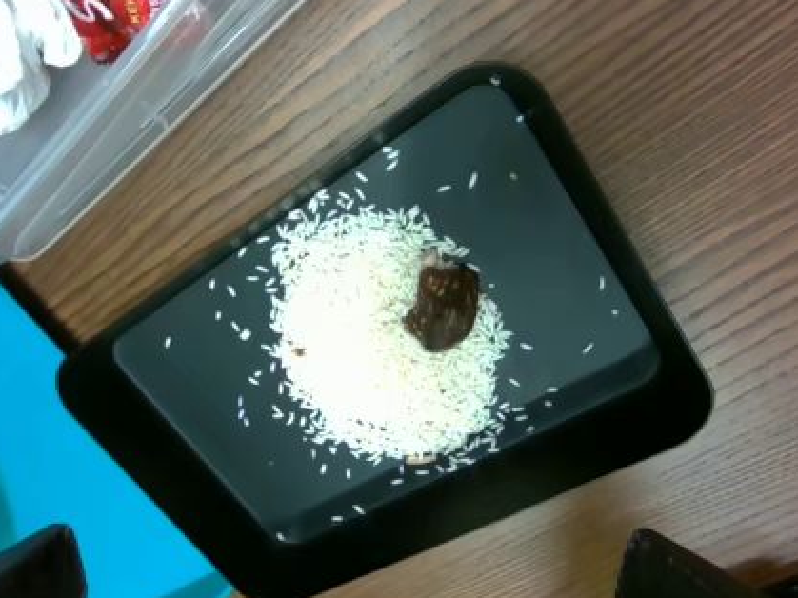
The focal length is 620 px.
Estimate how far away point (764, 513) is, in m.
0.326
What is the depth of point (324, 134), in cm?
28.1
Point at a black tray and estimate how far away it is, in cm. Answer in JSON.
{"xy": [265, 515], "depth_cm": 38.2}
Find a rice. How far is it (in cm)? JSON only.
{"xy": [397, 400], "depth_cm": 33.0}
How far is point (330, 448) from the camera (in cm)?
35.2
